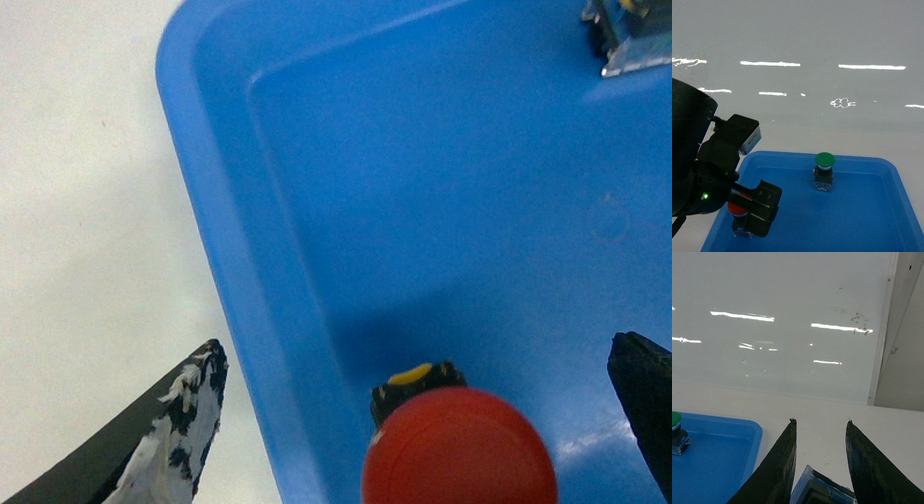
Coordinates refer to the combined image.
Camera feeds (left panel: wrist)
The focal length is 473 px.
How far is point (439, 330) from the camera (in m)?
0.165
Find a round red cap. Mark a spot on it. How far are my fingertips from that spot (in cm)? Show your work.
Where the fingertips would meet: pixel (423, 358), depth ≈ 10.0 cm
Round red cap: pixel (459, 455), depth ≈ 8.1 cm
Ahead = object depth - fingertip depth = 8.1 - 10.0 = -1.9 cm
Right of the fingertips ≈ 0.4 cm
Down from the fingertips ≈ 1.2 cm
Total distance = sqrt(ahead^2 + right^2 + down^2) = sqrt((-1.9)^2 + 0.4^2 + 1.2^2) = 2.3 cm
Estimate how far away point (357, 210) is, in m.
0.175
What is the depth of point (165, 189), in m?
0.183
